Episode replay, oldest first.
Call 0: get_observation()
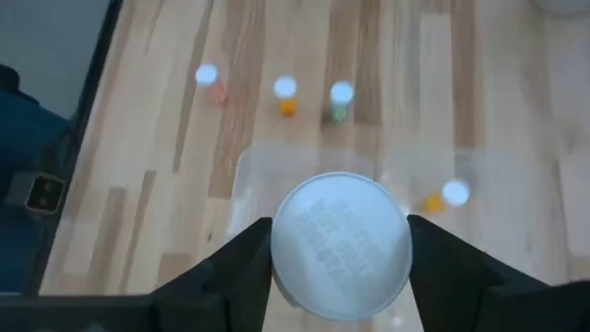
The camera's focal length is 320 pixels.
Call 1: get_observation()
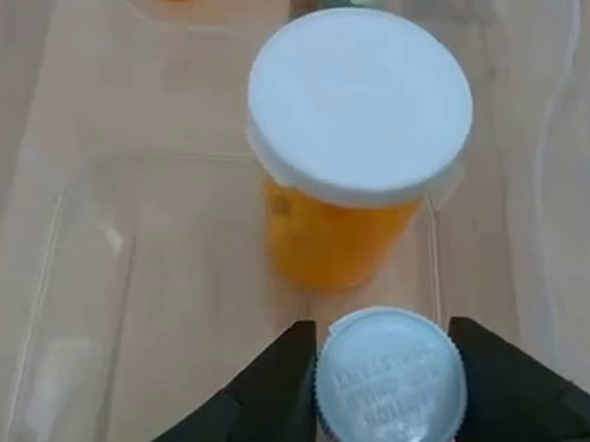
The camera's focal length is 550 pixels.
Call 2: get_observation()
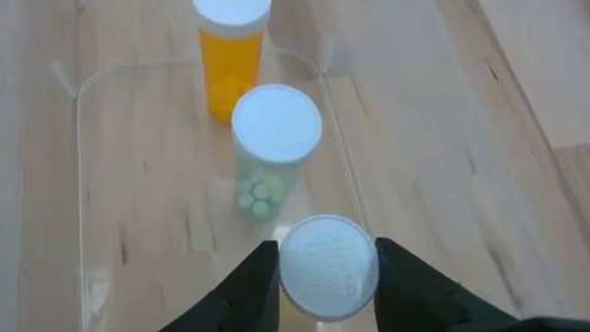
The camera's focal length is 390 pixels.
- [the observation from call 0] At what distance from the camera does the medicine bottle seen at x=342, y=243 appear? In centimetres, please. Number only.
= 9.4
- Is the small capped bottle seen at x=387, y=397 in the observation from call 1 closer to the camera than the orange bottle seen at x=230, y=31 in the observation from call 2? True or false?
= True.
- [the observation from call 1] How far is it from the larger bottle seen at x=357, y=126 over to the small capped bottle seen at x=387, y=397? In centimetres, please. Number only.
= 5.0
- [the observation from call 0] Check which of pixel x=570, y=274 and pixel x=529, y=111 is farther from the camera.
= pixel x=529, y=111
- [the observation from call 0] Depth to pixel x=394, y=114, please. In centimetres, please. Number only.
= 42.4
